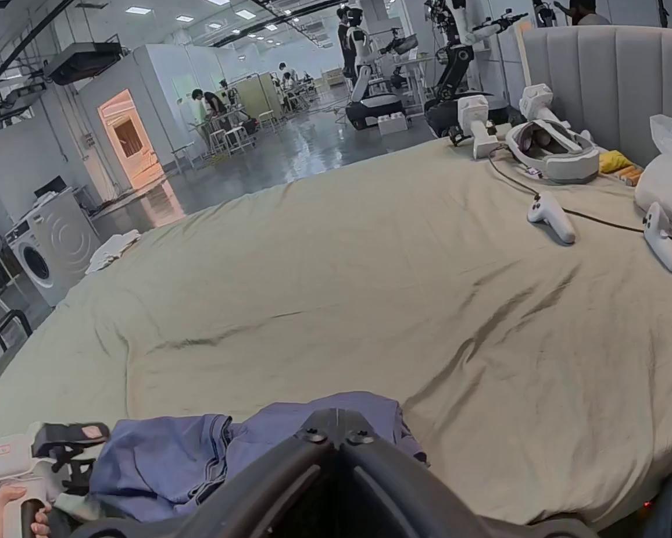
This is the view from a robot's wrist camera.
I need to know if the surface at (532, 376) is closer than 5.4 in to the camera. no
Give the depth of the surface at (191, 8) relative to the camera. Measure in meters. 5.300 m
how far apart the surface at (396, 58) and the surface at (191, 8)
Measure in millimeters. 5241 mm
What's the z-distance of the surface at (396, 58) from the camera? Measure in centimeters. 363.0 cm
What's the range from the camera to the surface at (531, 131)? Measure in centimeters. 75.4 cm
